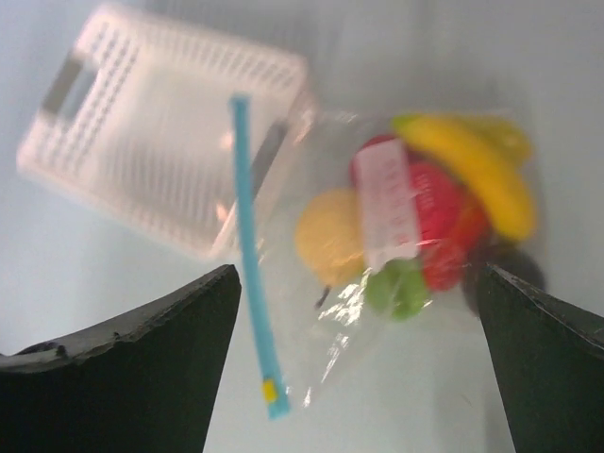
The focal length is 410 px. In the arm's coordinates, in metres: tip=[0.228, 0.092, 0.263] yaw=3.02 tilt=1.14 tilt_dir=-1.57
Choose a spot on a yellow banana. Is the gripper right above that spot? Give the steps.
Yellow banana: at (473, 172)
Spot straight below the gripper: (431, 307)
Error right in the picture: about 0.046 m
Error up in the picture: about 0.097 m
Picture right, in the arm's axes = (cos(yaw), sin(yaw)) = (cos(3.02), sin(3.02)) = (-0.993, 0.121)
Picture up, in the arm's axes = (-sin(yaw), cos(yaw)) = (-0.121, -0.993)
Move = error right * picture right + error up * picture up = 0.046 * (-0.993, 0.121) + 0.097 * (-0.121, -0.993) = (-0.057, -0.091) m
New position = tip + move = (0.228, 0.092) + (-0.057, -0.091) = (0.171, 0.001) m
Distance to move = sqrt((-0.057)^2 + (-0.091)^2) = 0.107 m
Lined up (within 0.02 m)? 0.107 >= 0.02, so no
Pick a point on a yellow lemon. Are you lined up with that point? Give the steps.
Yellow lemon: at (328, 236)
Spot straight below the gripper: (431, 307)
Error right in the picture: about -0.068 m
Error up in the picture: about 0.052 m
Picture right, in the arm's axes = (cos(yaw), sin(yaw)) = (cos(3.02), sin(3.02)) = (-0.993, 0.121)
Picture up, in the arm's axes = (-sin(yaw), cos(yaw)) = (-0.121, -0.993)
Move = error right * picture right + error up * picture up = -0.068 * (-0.993, 0.121) + 0.052 * (-0.121, -0.993) = (0.061, -0.060) m
New position = tip + move = (0.228, 0.092) + (0.061, -0.060) = (0.289, 0.032) m
Distance to move = sqrt(0.061^2 + (-0.060)^2) = 0.086 m
Lined up (within 0.02 m)? 0.086 >= 0.02, so no
